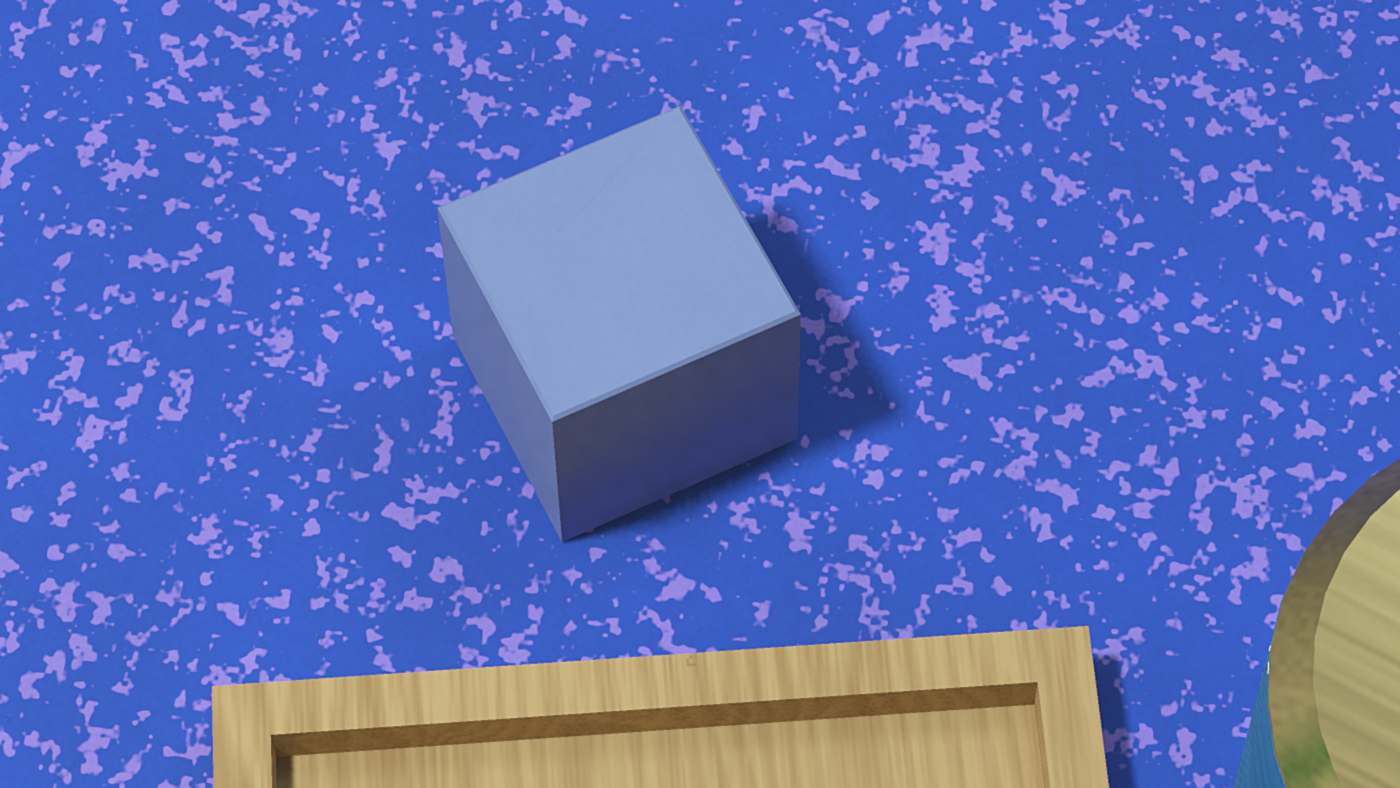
The camera is separated from the cube at pixel (x=622, y=322) by twenty-two inches.
Relative to the camera, pixel (x=614, y=534) sits at a depth of twenty-three inches.
The camera depth at pixel (x=681, y=682) is twenty-two inches.
The distance of the cube at pixel (x=622, y=322) from pixel (x=722, y=763) is about two inches.
